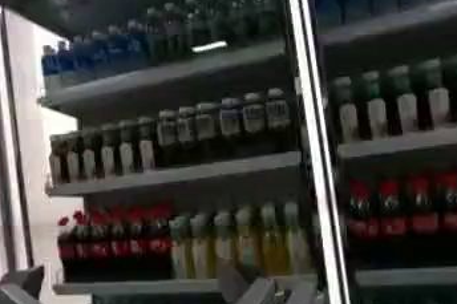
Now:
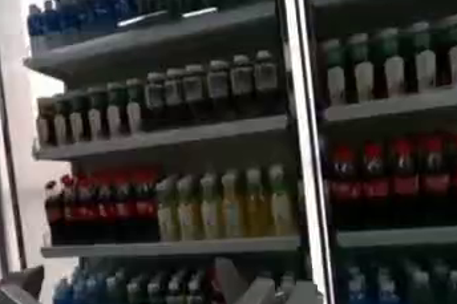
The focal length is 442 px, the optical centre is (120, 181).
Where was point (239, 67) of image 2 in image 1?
[251, 104]
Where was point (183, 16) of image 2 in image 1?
[195, 55]
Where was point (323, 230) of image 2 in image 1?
[341, 269]
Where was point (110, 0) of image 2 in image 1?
[123, 41]
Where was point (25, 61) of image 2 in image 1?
[39, 100]
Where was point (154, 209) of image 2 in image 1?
[168, 246]
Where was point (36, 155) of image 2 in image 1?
[49, 192]
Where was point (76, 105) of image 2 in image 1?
[89, 142]
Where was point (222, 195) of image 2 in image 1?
[236, 233]
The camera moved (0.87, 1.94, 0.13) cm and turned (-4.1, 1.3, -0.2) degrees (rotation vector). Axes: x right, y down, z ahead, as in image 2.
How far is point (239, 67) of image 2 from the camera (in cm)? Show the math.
In image 1: (251, 104)
Lens distortion: small
Corrected for the turn = (251, 104) rotated by (4.1, -1.3, 0.2) degrees = (242, 72)
Shift in y = 72 − 67 = 5 px, too small to triangulate
Estimated depth ≈ 137.2 cm
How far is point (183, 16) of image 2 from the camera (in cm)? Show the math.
In image 1: (195, 55)
Lens distortion: small
Corrected for the turn = (195, 55) rotated by (4.1, -1.3, 0.2) degrees = (187, 21)
Shift in y = 21 − 16 = 5 px, too small to triangulate
Estimated depth ≈ 143.7 cm
